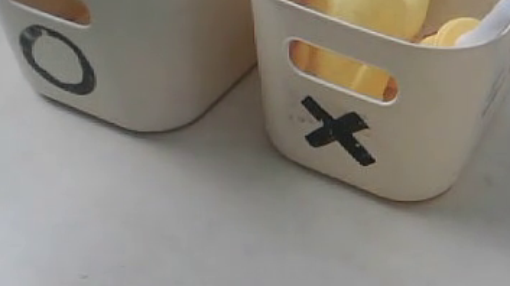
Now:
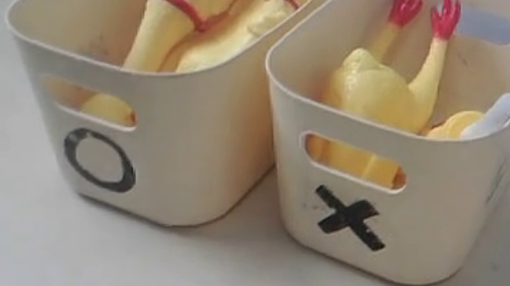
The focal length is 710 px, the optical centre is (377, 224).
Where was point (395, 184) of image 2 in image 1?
[386, 95]
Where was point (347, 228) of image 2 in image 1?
[335, 142]
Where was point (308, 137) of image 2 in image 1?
[293, 44]
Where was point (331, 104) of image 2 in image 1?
[317, 8]
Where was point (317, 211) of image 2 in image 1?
[304, 124]
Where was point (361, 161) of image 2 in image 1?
[351, 70]
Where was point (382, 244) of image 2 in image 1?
[372, 159]
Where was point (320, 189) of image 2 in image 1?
[306, 101]
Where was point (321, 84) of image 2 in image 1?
out of view
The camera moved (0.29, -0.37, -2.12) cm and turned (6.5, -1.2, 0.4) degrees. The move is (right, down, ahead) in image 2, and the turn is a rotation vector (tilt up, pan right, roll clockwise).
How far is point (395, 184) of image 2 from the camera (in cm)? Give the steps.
In image 1: (386, 95)
Lens distortion: small
With the camera's turn undone = (386, 95) rotated by (-6.5, 1.2, -0.4) degrees = (400, 177)
Shift in y = 177 - 184 = -7 px, too small to triangulate
Depth by eye ≈ 52.8 cm
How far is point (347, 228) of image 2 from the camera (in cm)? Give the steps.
In image 1: (335, 142)
Lens distortion: small
With the camera's turn undone = (335, 142) rotated by (-6.5, 1.2, -0.4) degrees = (350, 223)
Shift in y = 223 - 228 = -5 px, too small to triangulate
Depth by eye ≈ 51.5 cm
